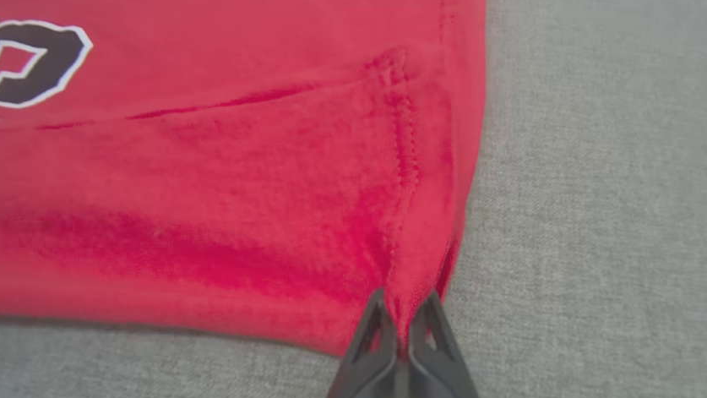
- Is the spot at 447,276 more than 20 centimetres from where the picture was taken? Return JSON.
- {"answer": false}
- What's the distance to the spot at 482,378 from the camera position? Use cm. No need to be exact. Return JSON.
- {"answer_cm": 9}
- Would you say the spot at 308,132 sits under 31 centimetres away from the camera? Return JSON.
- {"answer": true}
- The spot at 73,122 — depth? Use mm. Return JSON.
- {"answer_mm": 140}
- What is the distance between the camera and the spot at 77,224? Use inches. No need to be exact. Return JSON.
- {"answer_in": 5}
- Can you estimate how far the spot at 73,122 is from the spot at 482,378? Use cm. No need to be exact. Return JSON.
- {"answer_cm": 14}
